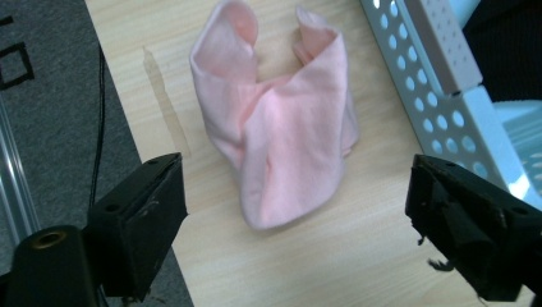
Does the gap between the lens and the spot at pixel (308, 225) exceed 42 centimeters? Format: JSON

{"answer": false}

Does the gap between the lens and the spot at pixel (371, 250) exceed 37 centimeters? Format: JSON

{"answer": false}

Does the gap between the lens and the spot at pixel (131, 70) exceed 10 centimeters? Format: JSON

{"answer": true}

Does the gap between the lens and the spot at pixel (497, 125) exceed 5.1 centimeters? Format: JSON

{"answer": true}

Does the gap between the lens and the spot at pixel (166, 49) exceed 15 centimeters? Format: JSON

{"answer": true}

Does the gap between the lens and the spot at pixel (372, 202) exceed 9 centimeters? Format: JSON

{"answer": true}

